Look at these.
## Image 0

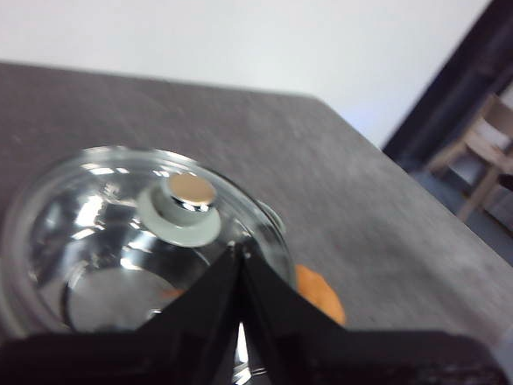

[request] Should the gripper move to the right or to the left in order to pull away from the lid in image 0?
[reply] right
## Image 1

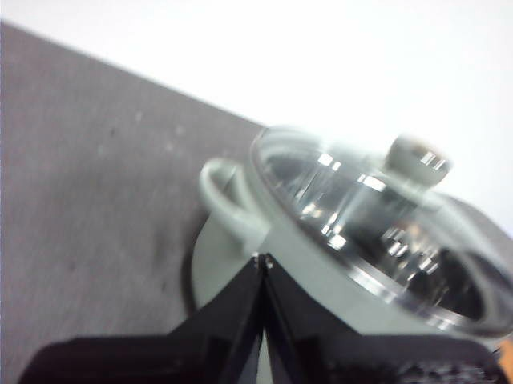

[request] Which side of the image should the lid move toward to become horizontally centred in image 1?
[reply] left
